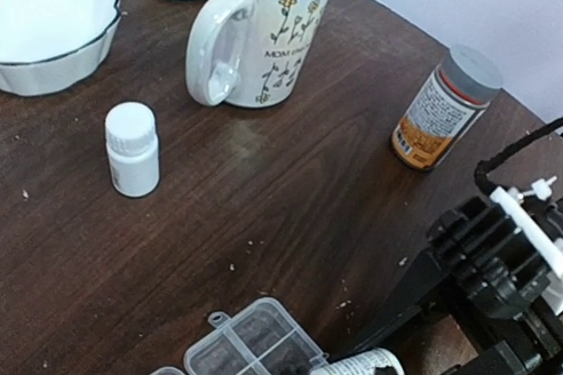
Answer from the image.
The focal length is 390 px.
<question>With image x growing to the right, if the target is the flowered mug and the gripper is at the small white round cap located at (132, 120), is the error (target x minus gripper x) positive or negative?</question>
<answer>Positive.</answer>
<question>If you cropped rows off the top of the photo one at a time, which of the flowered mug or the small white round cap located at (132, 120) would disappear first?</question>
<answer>The flowered mug.</answer>
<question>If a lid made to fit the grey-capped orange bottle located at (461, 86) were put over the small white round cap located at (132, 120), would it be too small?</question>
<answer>No.</answer>
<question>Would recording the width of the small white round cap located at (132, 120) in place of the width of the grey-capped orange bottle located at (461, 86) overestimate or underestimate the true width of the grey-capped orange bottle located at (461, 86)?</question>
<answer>Underestimate.</answer>
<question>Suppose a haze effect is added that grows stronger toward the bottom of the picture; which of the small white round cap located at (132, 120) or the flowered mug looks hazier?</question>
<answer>The small white round cap.</answer>
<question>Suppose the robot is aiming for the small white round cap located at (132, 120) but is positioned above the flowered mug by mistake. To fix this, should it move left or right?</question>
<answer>Left.</answer>
